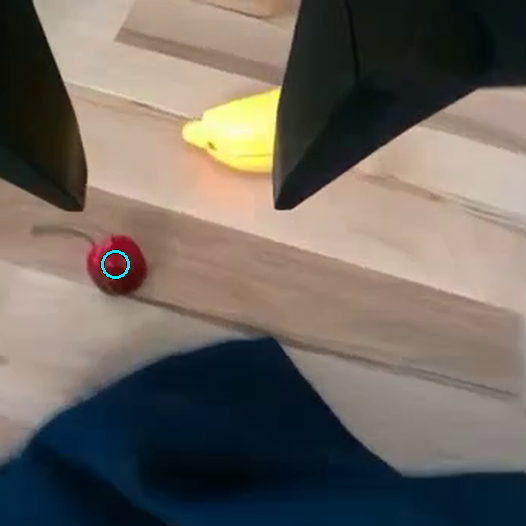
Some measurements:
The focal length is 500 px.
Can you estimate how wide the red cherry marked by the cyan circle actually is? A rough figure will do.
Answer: 2 cm
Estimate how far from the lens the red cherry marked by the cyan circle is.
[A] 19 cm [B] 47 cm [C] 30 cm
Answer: A
